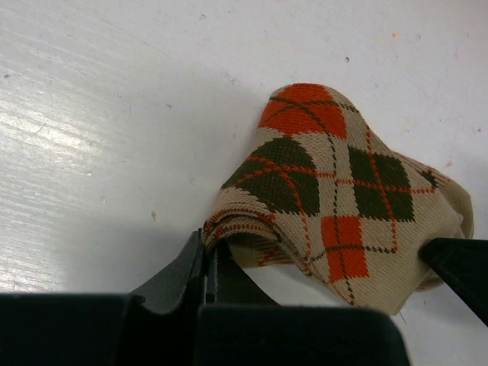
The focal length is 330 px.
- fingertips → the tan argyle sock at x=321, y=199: 0.05 meters
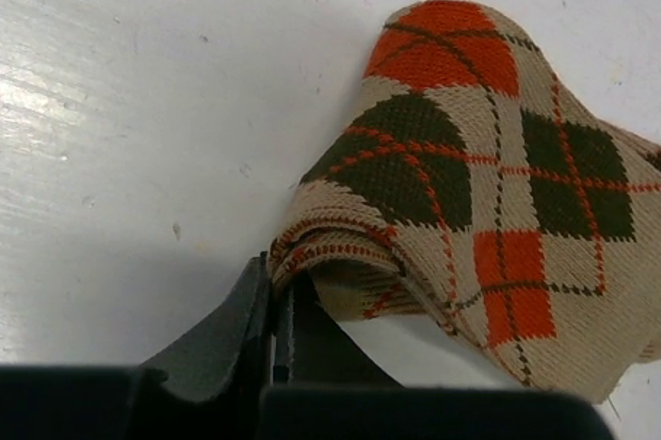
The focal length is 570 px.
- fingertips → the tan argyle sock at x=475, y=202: 0.05 meters
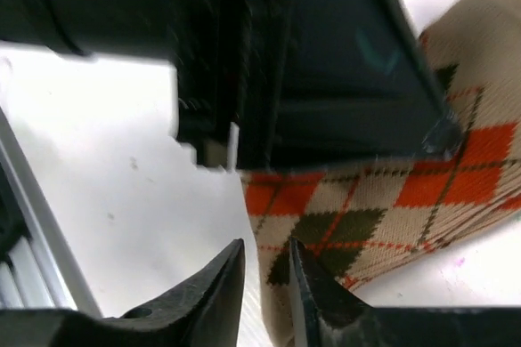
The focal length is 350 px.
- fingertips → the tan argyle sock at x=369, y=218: 0.05 meters
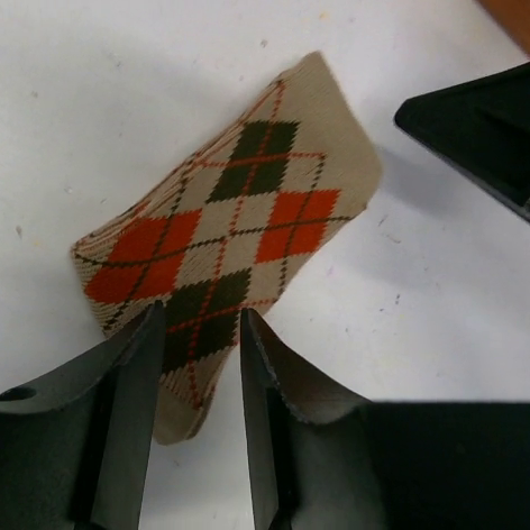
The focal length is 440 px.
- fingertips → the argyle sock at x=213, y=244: 0.05 meters
